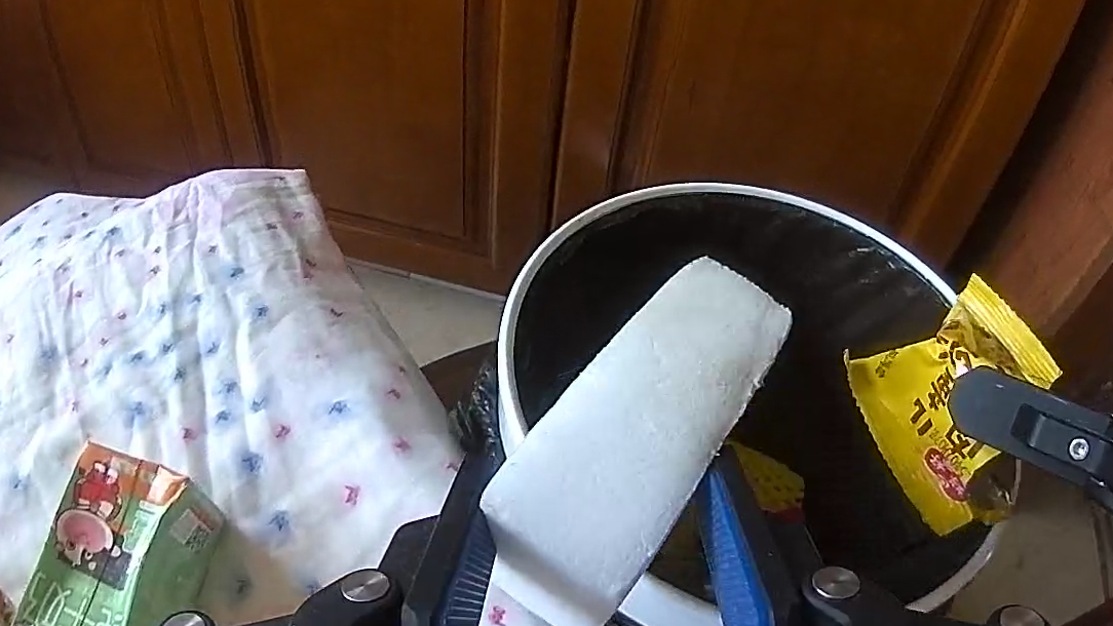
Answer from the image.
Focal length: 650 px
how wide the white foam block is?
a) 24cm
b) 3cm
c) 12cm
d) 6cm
b) 3cm
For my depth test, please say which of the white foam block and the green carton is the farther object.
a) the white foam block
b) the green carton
b) the green carton
